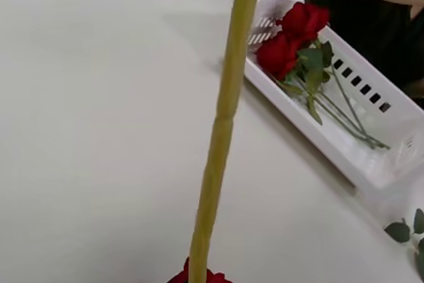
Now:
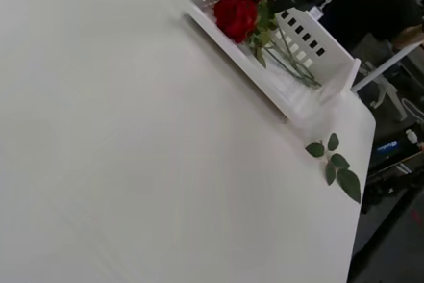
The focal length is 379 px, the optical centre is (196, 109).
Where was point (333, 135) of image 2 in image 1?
[418, 211]
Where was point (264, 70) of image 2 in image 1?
[321, 127]
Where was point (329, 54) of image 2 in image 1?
[396, 109]
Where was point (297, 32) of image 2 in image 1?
[354, 84]
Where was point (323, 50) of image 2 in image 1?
[388, 105]
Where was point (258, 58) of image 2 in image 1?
[311, 112]
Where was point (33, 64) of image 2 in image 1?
[19, 102]
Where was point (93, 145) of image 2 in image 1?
[94, 223]
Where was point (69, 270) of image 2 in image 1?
out of view
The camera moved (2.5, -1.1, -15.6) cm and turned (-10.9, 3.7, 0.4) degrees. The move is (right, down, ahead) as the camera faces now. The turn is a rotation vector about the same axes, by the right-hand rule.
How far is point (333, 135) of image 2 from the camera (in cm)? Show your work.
Same point in image 1: (418, 211)
Lens distortion: small
With the camera's turn undone = (418, 211) rotated by (10.9, -3.7, -0.4) degrees = (381, 133)
Parallax in x = 381 - 333 = 48 px
Pixels from centre = 381 - 196 = 185 px
Depth = (focal length × move right - pixels from centre × move ahead) / parallax = (379 × 2.5 - 185 × (-15.6)) / 48 = (947.5 - (-2886)) / 48 = 3833.5 / 48 = 79.9 cm
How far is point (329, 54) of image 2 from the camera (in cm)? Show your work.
Same point in image 1: (396, 109)
Lens distortion: small
With the camera's turn undone = (396, 109) rotated by (10.9, -3.7, -0.4) degrees = (369, 36)
Parallax in x = 369 - 329 = 40 px
Pixels from centre = 369 - 196 = 173 px
Depth = (focal length × move right - pixels from centre × move ahead) / parallax = (379 × 2.5 - 173 × (-15.6)) / 40 = (947.5 - (-2698.8)) / 40 = 3646.3 / 40 = 91.2 cm
